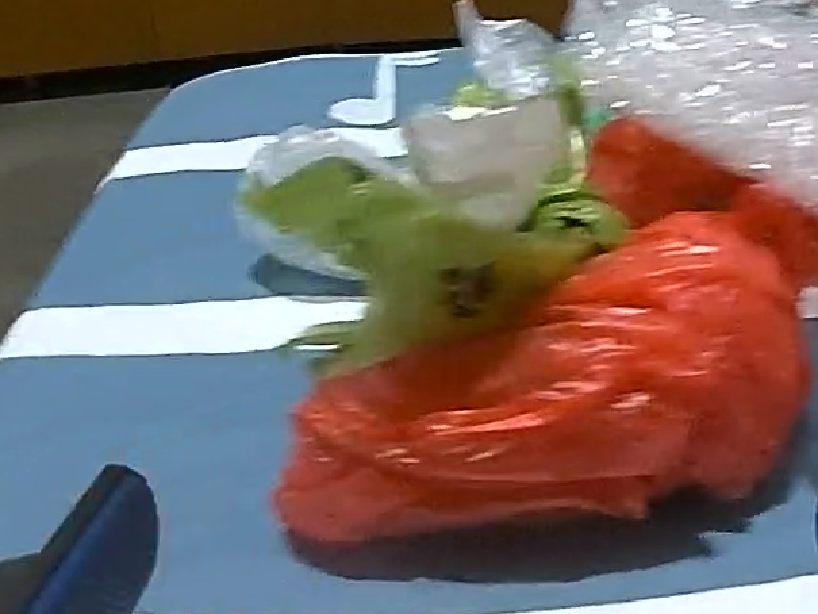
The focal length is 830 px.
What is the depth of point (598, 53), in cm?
26.1
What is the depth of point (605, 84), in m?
0.249
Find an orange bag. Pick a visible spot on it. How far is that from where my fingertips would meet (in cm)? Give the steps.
Where the fingertips would meet: at (491, 464), depth ≈ 13.1 cm
Orange bag: at (664, 369), depth ≈ 18.2 cm
Ahead = object depth - fingertip depth = 18.2 - 13.1 = 5.1 cm
Right of the fingertips ≈ 3.9 cm
Down from the fingertips ≈ -0.8 cm
Distance = √(ahead² + right² + down²) = √(5.1² + 3.9² + (-0.8)²) = 6.5 cm
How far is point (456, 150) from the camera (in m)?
0.176
